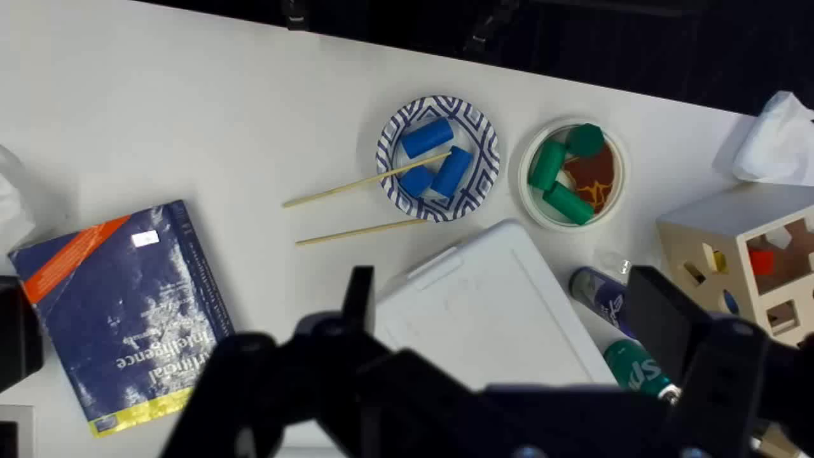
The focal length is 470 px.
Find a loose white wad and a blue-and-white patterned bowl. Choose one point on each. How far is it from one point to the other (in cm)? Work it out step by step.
Loose white wad: pixel (777, 143), depth ≈ 62.5 cm
Blue-and-white patterned bowl: pixel (486, 152), depth ≈ 58.0 cm
Difference in the image plane ≈ 39.7 cm
Depth difference = 62.5 - 58.0 = 4.5 cm
Straight-line distance = √(difference in the image plane² + depth difference²) = √(39.7² + 4.5²) = 40.0 cm
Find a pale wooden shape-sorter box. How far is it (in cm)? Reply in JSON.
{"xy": [741, 273], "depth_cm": 50.2}
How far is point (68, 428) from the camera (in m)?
0.611
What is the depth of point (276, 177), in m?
0.584
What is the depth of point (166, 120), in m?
0.560
